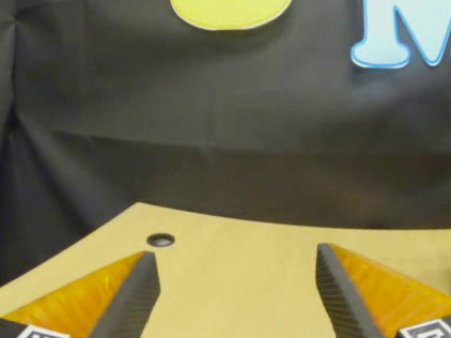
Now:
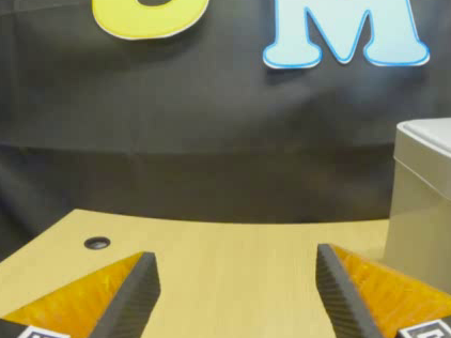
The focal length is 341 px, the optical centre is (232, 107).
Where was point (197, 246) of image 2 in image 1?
[265, 247]
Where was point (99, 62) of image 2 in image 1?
[175, 52]
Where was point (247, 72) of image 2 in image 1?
[332, 69]
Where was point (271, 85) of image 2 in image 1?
[358, 84]
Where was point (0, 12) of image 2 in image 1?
out of view
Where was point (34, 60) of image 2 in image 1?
[106, 48]
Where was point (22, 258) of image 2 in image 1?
[80, 252]
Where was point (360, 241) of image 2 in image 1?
[433, 248]
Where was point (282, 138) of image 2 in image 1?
[366, 140]
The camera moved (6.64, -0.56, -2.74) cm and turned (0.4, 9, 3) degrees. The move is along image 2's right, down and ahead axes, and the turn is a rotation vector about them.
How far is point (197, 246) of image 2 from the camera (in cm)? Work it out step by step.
Same point in image 1: (265, 247)
Lens distortion: too large to triangulate
Depth ≈ 69.2 cm
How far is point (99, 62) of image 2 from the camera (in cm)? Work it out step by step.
Same point in image 1: (175, 52)
Lens distortion: too large to triangulate
Depth ≈ 79.3 cm
